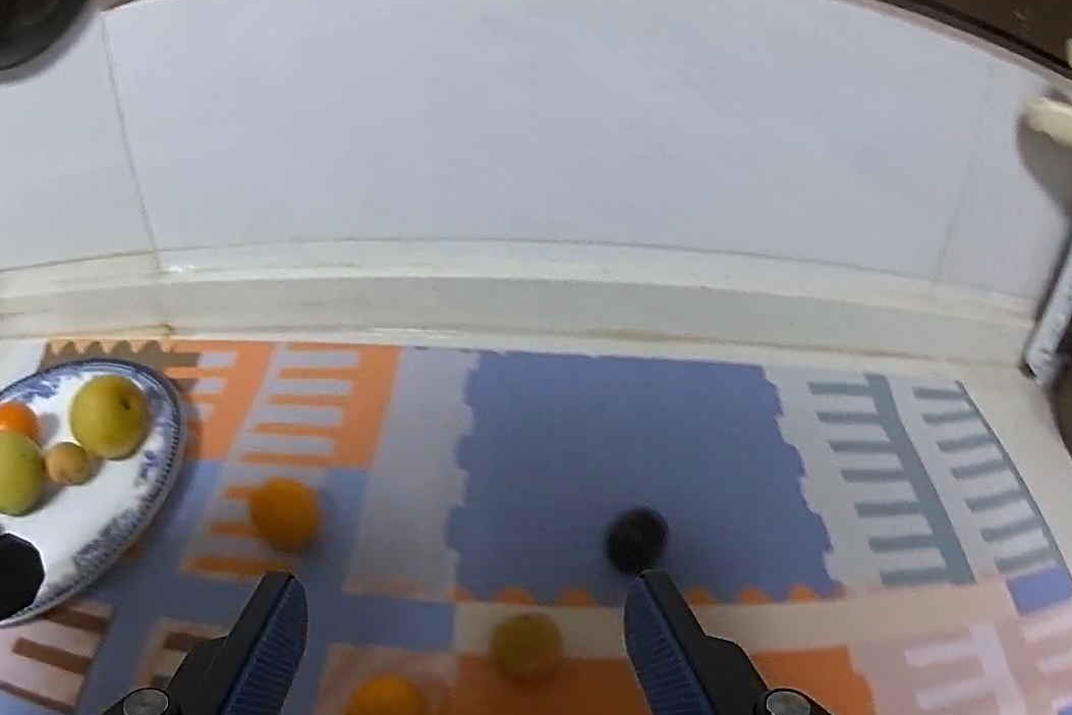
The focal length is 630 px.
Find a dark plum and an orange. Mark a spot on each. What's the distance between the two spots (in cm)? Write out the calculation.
Dark plum: at (637, 539), depth ≈ 26.4 cm
Orange: at (286, 513), depth ≈ 27.8 cm
Gap across the image ≈ 15.8 cm
Depth gap = 27.8 - 26.4 = 1.4 cm
Distance = sqrt(gap across the image^2 + depth gap^2) = sqrt(15.8^2 + 1.4^2) = 15.9 cm
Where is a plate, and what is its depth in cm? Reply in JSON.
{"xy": [157, 471], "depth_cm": 31.1}
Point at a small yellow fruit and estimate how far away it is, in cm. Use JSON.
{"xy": [525, 646], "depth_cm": 22.8}
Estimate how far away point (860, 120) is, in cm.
30.4
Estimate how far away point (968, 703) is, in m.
0.197
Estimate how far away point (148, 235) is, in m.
0.404
